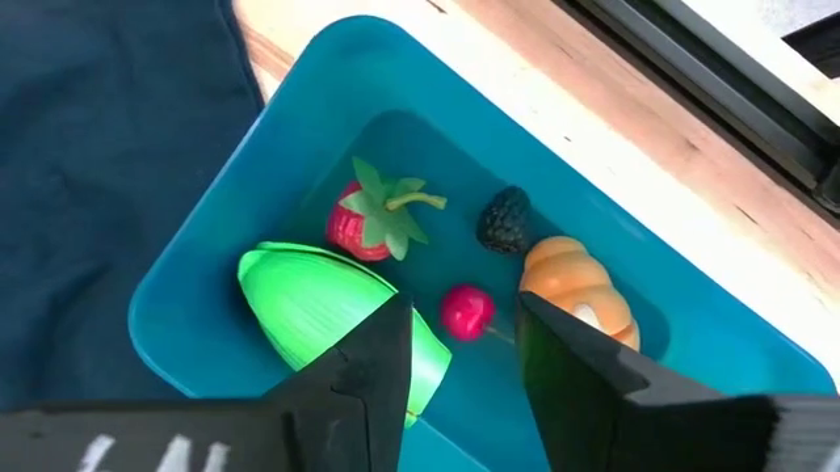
Measuring in pixels up from the bottom edge of the photo, is the red cherry at 462,312 at a greater height than the strawberry at 361,224?
no
Suppose a toss meant for the teal tupperware hit the dark berry instead. Did it go wide to the left or right of the target, as seen by the camera?
right
If you push the teal tupperware toward the centre of the photo, on which side of it are you, left or right?
left
Discarding the one that sits lower in the picture, which of the red cherry at 462,312 or the strawberry at 361,224 is kept?
the strawberry
In the camera's image, would moving the strawberry at 361,224 straight to the right head it toward the dark berry?
yes
